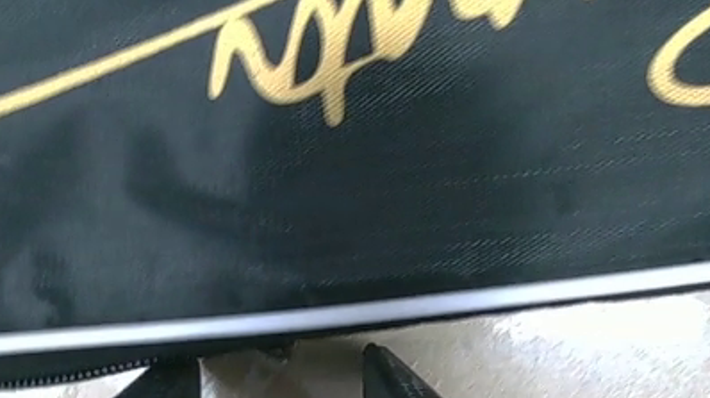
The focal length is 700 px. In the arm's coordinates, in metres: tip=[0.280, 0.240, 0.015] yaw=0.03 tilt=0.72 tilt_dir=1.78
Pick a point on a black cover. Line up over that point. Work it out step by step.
Black cover: at (587, 115)
Spot straight below the gripper: (284, 356)
Error right in the picture ≈ 0.052 m
Error up in the picture ≈ 0.049 m
Picture right, in the arm's axes = (cos(yaw), sin(yaw)) = (cos(0.03), sin(0.03)) = (1.000, 0.030)
Picture up, in the arm's axes = (-sin(yaw), cos(yaw)) = (-0.030, 1.000)
Move = error right × picture right + error up × picture up = 0.052 × (1.000, 0.030) + 0.049 × (-0.030, 1.000) = (0.051, 0.051) m
New position = tip + move = (0.280, 0.240) + (0.051, 0.051) = (0.331, 0.291) m
Distance to move = √(0.051² + 0.051²) = 0.072 m
Lined up to begin with (within 0.02 m)? 0.072 ≥ 0.02, so no
